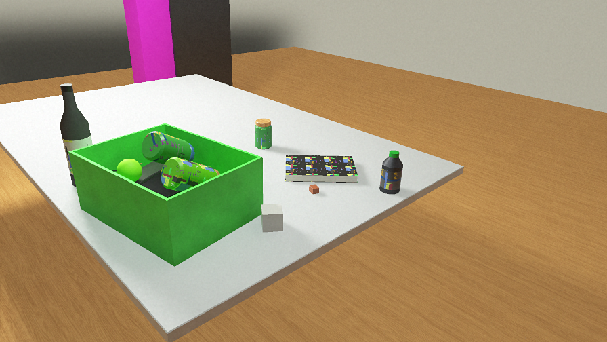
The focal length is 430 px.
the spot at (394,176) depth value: 1.30 m
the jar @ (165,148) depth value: 1.10 m
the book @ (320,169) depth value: 1.41 m
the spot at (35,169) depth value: 1.40 m
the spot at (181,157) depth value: 1.16 m
